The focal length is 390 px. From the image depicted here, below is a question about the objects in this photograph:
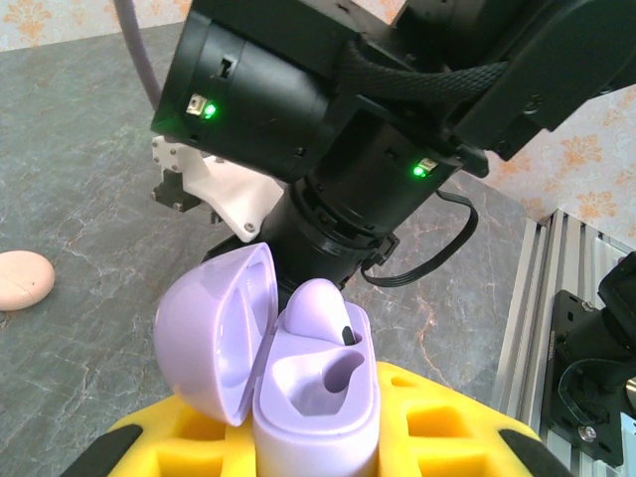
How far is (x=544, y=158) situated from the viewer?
0.62 metres

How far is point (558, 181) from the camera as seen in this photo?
2.041 ft

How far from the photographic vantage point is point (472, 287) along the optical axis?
1.477ft

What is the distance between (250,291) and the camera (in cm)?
8.6

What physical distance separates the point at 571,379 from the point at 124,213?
0.47 meters

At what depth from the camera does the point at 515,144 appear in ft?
0.45

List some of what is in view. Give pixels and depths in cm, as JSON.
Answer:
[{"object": "disc", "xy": [22, 281], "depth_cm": 28.1}, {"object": "aluminium rail", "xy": [530, 308], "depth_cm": 45.6}, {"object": "case lid", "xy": [214, 333], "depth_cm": 5.9}, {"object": "lavender charging case", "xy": [318, 407], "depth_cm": 6.6}]

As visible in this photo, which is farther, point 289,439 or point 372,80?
point 372,80

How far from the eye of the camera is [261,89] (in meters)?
0.13

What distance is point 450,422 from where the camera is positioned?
66 millimetres

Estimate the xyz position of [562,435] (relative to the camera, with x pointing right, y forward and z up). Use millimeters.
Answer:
(225, 349, -177)

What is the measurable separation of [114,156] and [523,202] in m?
0.63

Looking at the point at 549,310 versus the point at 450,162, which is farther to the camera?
the point at 549,310

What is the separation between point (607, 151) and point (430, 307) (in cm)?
40.2

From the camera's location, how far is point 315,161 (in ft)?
0.49

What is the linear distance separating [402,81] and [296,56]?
3.6 cm

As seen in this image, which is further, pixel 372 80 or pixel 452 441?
pixel 372 80

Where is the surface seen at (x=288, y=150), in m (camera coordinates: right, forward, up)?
(-0.009, 0.144, 0.033)
